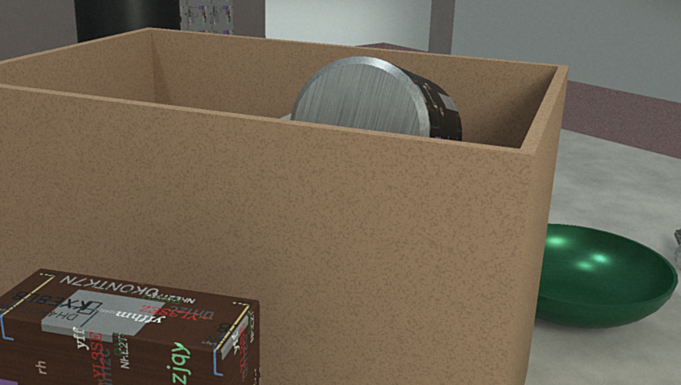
| the bowl at <600, 278> depth (from camera) | 670 millimeters |
| farther from lens, the spot at <6, 362> or the spot at <63, 96> | The spot at <63, 96> |
| est. distance the spot at <6, 362> to the spot at <364, 282> | 148 millimeters |
| 3D distance between the spot at <438, 283> and the bowl at <600, 278> | 396 millimeters |
| the spot at <300, 363> depth | 362 millimeters |
| the spot at <438, 283> range from camera | 324 millimeters |
